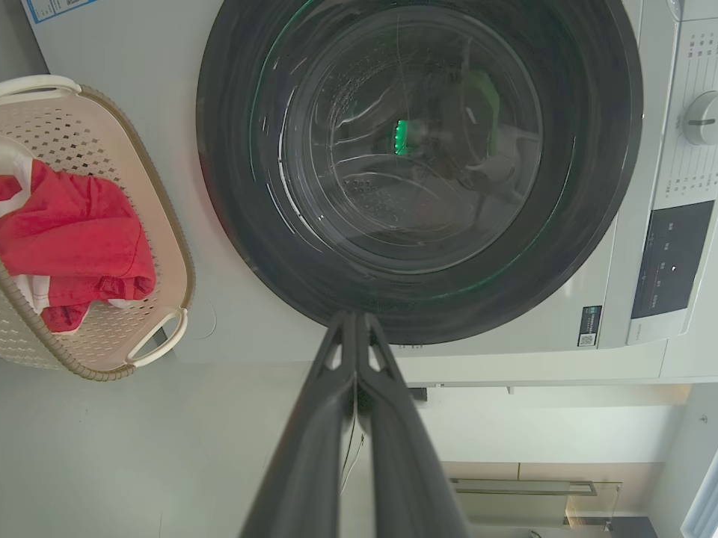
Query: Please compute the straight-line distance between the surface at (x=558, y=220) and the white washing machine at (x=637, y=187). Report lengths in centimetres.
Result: 10.0 cm
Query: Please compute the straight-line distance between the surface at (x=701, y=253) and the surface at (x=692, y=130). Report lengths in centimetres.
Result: 15.8 cm
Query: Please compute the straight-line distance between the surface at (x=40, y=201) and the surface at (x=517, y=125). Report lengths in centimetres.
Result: 48.9 cm
